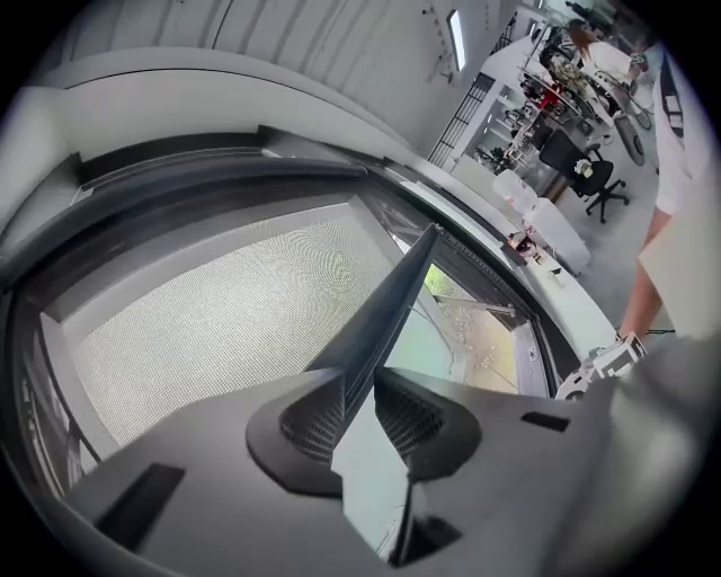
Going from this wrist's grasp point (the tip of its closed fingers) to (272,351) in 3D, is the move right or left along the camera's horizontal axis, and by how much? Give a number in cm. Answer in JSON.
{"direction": "left", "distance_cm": 15.0}

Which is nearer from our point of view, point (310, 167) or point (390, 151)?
point (310, 167)

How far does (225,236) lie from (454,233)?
600mm

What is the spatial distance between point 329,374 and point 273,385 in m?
0.032

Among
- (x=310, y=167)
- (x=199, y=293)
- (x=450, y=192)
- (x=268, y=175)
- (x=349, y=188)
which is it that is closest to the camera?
(x=199, y=293)

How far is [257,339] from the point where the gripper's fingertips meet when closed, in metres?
0.223

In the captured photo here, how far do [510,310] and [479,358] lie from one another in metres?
0.244

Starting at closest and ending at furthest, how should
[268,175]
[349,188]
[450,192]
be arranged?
[268,175] < [349,188] < [450,192]

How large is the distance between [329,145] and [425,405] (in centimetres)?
164.7

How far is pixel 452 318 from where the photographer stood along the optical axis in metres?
0.614

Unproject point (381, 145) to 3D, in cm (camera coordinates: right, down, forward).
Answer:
(27.8, -166.8, 165.9)

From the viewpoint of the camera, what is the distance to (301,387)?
0.240 feet

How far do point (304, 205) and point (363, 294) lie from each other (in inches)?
10.91

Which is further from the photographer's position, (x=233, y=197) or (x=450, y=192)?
(x=450, y=192)

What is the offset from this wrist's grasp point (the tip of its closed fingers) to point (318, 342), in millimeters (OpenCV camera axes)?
(-84, 53, 205)

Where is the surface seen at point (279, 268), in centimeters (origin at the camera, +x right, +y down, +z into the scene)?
(-15.7, -3.7, 32.4)

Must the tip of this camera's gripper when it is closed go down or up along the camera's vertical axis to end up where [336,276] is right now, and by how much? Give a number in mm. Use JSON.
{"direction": "up", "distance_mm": 78}

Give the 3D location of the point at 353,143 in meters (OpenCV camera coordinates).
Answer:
(-0.043, -1.348, 1.318)

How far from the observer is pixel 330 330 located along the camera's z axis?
0.341 metres

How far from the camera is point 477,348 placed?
60.6 centimetres

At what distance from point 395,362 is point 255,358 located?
0.331 metres

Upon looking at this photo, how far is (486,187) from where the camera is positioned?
6.572 ft

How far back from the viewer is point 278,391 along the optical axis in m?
0.066

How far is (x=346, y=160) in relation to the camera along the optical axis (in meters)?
0.545

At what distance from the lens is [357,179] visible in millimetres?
505

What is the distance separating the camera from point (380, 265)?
548 millimetres

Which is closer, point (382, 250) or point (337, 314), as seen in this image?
point (337, 314)
